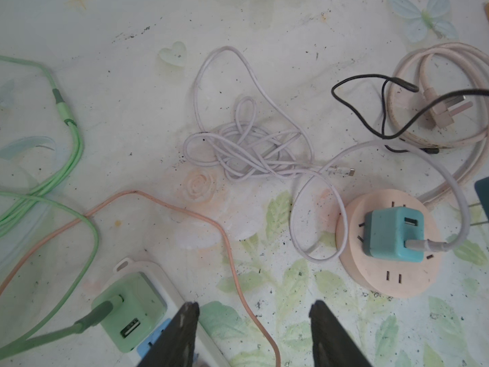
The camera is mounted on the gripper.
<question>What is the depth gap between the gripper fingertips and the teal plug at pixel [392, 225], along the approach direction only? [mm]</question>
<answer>Around 95 mm.</answer>
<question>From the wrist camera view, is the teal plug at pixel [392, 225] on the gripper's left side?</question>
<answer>No.</answer>
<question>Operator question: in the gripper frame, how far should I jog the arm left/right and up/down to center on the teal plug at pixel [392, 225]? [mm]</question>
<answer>Right: 117 mm, then down: 26 mm.</answer>
